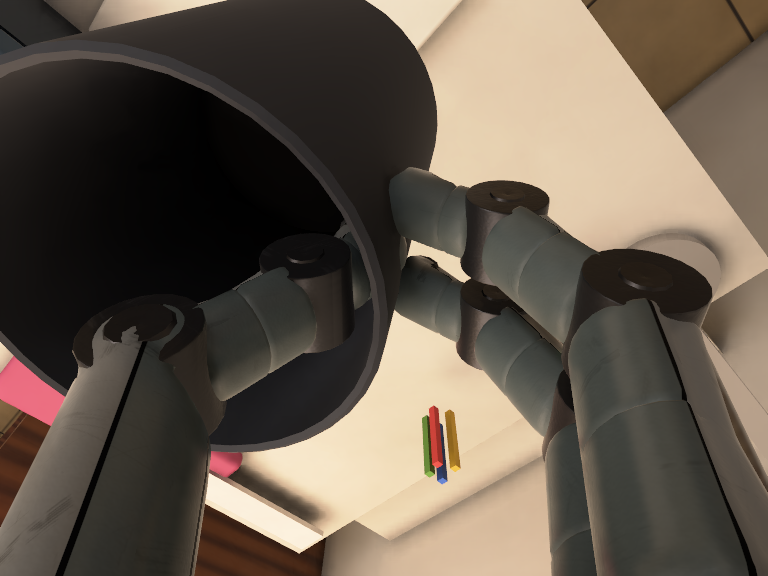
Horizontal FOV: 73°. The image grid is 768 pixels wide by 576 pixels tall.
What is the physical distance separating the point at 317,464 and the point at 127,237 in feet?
2.180

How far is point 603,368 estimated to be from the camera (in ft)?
0.209

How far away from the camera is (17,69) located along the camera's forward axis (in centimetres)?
8.9

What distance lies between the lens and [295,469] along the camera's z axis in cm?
78.1

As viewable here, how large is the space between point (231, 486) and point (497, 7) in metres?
0.683

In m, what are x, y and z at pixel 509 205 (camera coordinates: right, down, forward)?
(0.024, -0.015, 0.098)

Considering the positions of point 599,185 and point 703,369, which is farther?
point 599,185

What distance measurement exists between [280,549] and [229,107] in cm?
102.4

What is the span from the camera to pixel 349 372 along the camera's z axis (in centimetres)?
13.2

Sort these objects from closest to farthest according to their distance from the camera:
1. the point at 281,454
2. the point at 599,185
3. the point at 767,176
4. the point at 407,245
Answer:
the point at 407,245
the point at 599,185
the point at 281,454
the point at 767,176

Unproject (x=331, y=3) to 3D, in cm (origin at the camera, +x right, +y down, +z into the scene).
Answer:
(-1.6, -8.9, 16.4)

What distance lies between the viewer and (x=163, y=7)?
1.431 ft

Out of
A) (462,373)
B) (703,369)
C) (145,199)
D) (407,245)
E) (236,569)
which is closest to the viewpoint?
(703,369)

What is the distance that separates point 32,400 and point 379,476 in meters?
0.480

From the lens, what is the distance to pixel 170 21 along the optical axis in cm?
10.5

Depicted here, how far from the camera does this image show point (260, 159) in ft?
0.733

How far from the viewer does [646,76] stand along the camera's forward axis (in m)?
1.141

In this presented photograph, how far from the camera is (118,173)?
168 millimetres

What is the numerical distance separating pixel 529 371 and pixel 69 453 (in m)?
0.074

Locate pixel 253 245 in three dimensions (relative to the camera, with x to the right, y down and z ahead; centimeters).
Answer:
(-5.4, -1.8, 21.7)

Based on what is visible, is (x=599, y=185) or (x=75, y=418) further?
(x=599, y=185)

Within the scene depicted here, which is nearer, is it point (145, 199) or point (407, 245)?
point (407, 245)

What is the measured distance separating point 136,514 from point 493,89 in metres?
0.486
